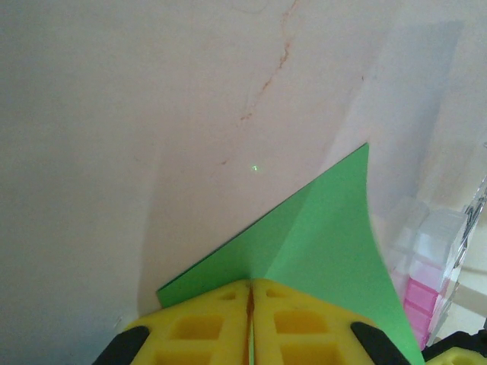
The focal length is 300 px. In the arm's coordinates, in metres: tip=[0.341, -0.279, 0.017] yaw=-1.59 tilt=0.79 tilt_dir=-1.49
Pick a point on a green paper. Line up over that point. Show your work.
Green paper: at (312, 245)
Spot straight below the gripper: (248, 293)
Offset right in the image ≈ 0.032 m
Offset up in the image ≈ 0.004 m
Image right, in the arm's axes = (cos(yaw), sin(yaw)) = (cos(-1.59), sin(-1.59)) = (-0.019, -1.000)
Image up, in the arm's axes = (-sin(yaw), cos(yaw)) = (1.000, -0.019)
Move = offset right · image right + offset up · image up = 0.032 · (-0.019, -1.000) + 0.004 · (1.000, -0.019) = (0.003, -0.032) m
Goal = tip + move = (0.341, -0.279) + (0.003, -0.032) = (0.344, -0.311) m
Length of the move = √(0.003² + (-0.032)²) = 0.032 m
Lined up before moving (within 0.02 m)? 0.032 ≥ 0.02, so no
